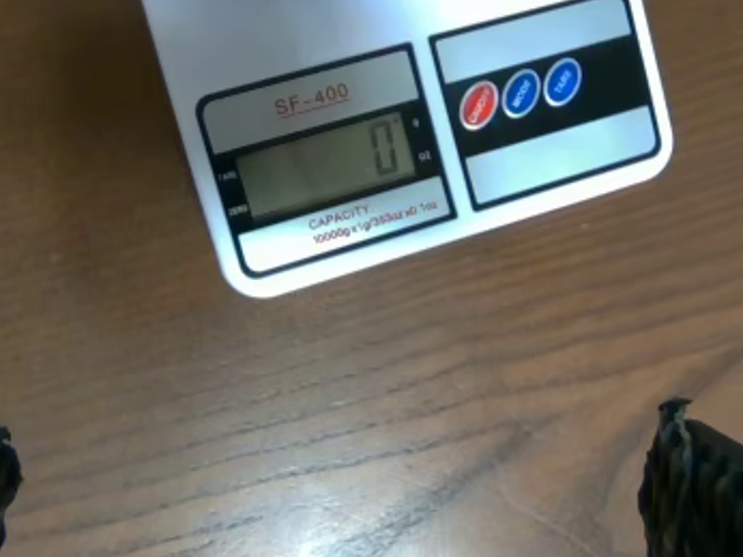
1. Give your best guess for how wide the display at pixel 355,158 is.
approx. 0.020m
